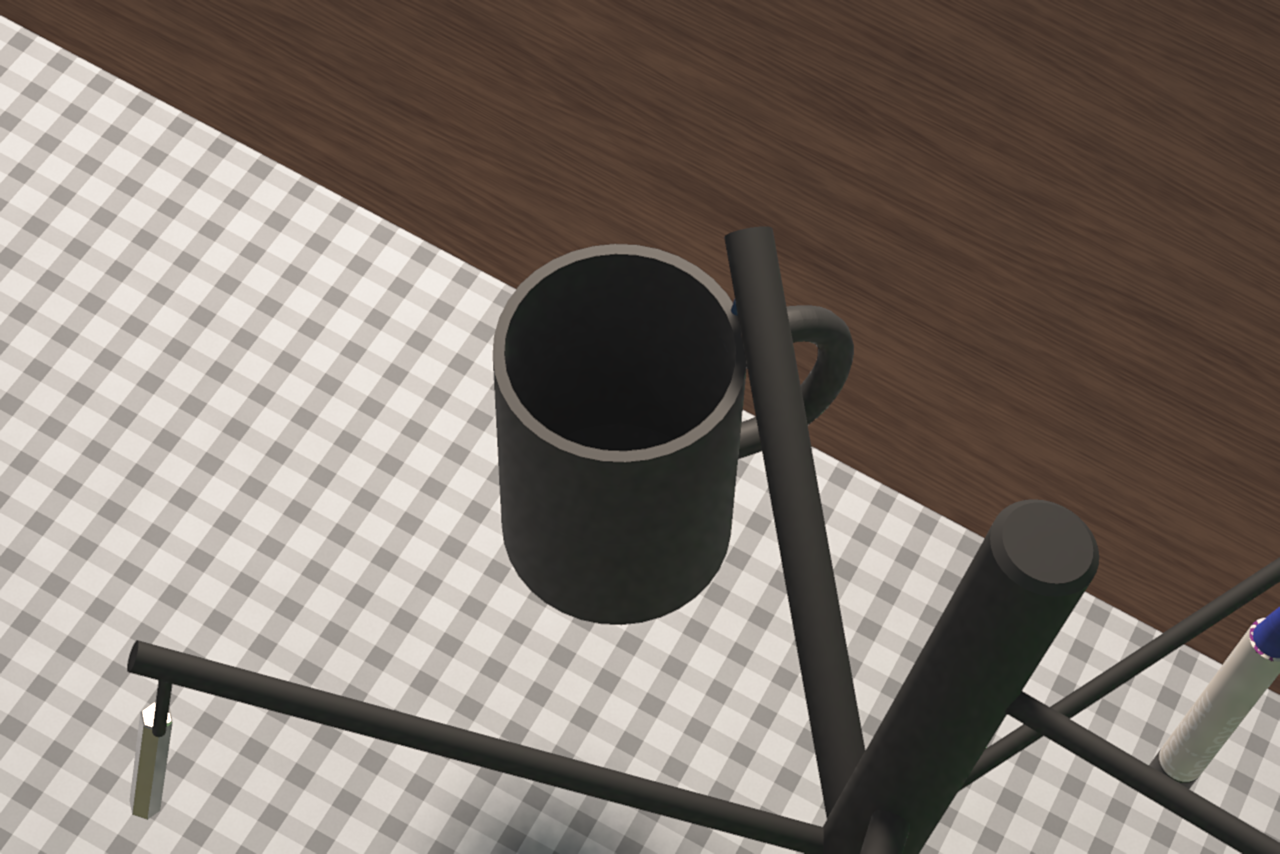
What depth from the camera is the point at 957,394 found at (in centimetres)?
211.5

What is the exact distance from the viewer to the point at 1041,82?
2307 mm

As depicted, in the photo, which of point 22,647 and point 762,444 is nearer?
point 762,444

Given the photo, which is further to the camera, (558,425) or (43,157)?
(43,157)

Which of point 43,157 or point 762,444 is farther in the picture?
point 43,157

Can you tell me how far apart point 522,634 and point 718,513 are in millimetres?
166

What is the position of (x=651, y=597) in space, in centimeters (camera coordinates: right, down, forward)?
(0.3, 4.7, 80.6)

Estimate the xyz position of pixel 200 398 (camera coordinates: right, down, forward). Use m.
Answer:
(-0.146, -0.009, 0.966)

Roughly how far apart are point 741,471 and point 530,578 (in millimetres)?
192

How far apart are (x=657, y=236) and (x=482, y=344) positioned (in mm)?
1148

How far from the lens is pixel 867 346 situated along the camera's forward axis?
2124mm

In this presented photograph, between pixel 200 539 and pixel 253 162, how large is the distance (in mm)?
158

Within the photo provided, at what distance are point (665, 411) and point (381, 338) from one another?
7.48 inches

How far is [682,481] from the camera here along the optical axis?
754 millimetres

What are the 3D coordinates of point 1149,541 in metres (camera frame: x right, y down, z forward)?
(0.364, 0.082, 2.076)

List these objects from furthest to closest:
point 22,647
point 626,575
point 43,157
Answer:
point 43,157 > point 22,647 > point 626,575

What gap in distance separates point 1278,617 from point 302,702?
0.28 m

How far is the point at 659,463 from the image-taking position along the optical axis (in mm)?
740

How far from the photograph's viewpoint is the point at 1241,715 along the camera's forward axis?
825 mm

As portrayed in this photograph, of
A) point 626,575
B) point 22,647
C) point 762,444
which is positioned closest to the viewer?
point 762,444

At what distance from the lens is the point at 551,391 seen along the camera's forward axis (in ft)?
2.68

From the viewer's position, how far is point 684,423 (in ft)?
2.73

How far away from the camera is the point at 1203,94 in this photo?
7.663 feet
